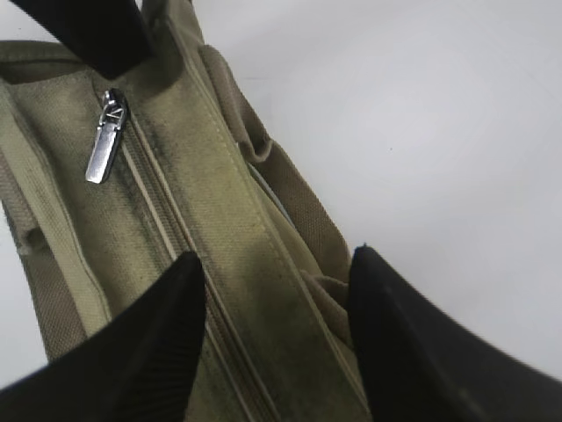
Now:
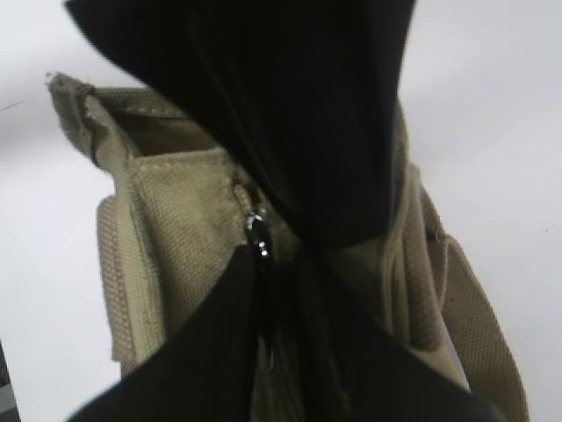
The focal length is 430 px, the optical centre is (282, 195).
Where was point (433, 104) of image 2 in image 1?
[287, 62]
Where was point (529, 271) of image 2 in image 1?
[375, 183]
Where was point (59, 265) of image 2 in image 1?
out of view
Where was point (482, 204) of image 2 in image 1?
[334, 137]
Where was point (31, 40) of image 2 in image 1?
out of view
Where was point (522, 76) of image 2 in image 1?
[355, 31]
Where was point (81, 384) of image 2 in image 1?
[15, 336]
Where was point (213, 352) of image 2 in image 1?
on the gripper
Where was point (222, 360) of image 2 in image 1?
on the gripper
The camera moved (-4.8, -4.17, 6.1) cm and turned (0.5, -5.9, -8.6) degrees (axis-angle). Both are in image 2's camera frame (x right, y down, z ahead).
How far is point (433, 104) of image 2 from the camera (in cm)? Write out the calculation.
Same point in image 1: (287, 62)
Lens distortion: small
With the camera's turn undone = (287, 62) rotated by (-0.5, 5.9, 8.6) degrees = (351, 71)
Parallax in x = 351 − 433 = -82 px
Pixels from centre = 351 − 282 = 69 px
Depth = (focal length × move right − pixels from centre × move ahead) ÷ parallax = (430 × (-4.8) − 69 × 6.1) ÷ (-82) = (-2064 − 420.9) ÷ (-82) = -2484.9 ÷ (-82) = 30.3 cm
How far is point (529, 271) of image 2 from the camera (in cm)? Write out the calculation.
Same point in image 1: (375, 183)
Lens distortion: small
With the camera's turn undone = (375, 183) rotated by (-0.5, 5.9, 8.6) degrees = (423, 204)
Parallax in x = 423 − 529 = -106 px
Pixels from centre = 423 − 282 = 141 px
Depth = (focal length × move right − pixels from centre × move ahead) ÷ parallax = (430 × (-4.8) − 141 × 6.1) ÷ (-106) = (-2064 − 860.1) ÷ (-106) = -2924.1 ÷ (-106) = 27.6 cm
